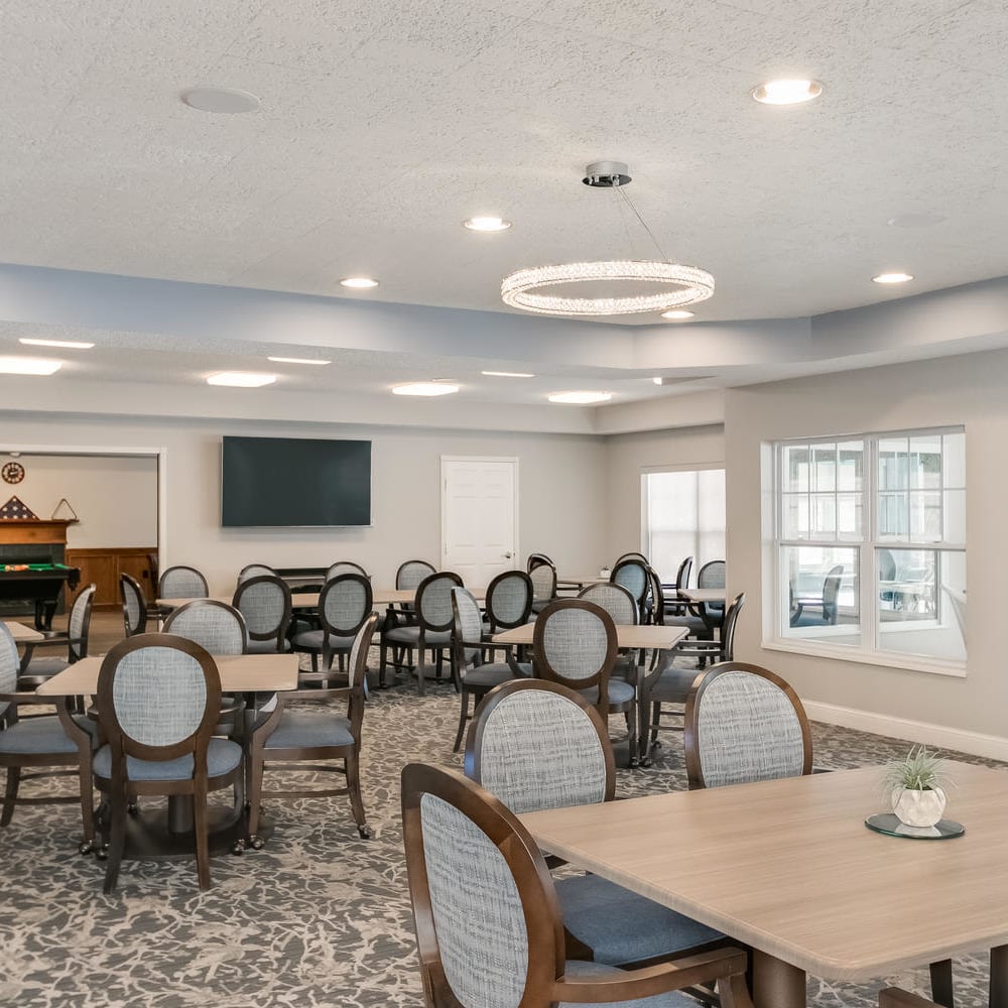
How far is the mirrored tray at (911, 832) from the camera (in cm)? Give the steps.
Endpoints: (865, 822), (964, 834)
Physical size ≈ 22.5 cm
Apparent size = √((964 − 865)² + (834 − 822)²) = 100 px
Focal length ≈ 1120 px
Distance from the camera = focal length × physical size ÷ apparent size = 1120 × 22.5 ÷ 100 = 252.0 cm
